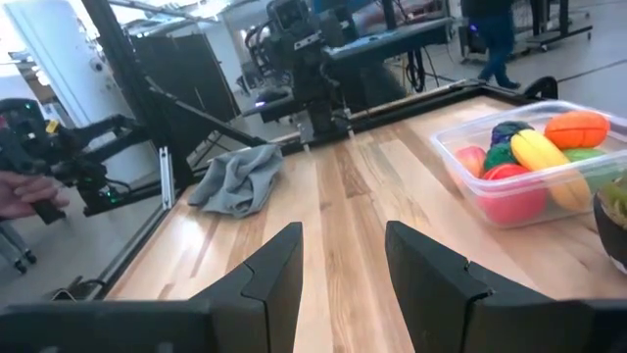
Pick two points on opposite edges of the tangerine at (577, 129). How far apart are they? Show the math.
Physical size: about 4.1 cm
Edge pixels: (575, 110), (579, 148)
Size in pixels = sqrt((579 - 575)^2 + (148 - 110)^2) = 38 px
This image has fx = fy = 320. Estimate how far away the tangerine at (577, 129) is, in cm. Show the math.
Distance from the camera = focal length * physical size / size in pixels = 320 * 4.1 / 38 = 34.5 cm
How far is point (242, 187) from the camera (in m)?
0.562
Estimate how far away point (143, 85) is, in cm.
68.3
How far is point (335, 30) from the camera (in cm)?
51.8
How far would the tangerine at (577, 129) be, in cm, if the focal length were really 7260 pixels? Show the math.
Distance from the camera = focal length * physical size / size in pixels = 7260 * 4.1 / 38 = 783.3 cm
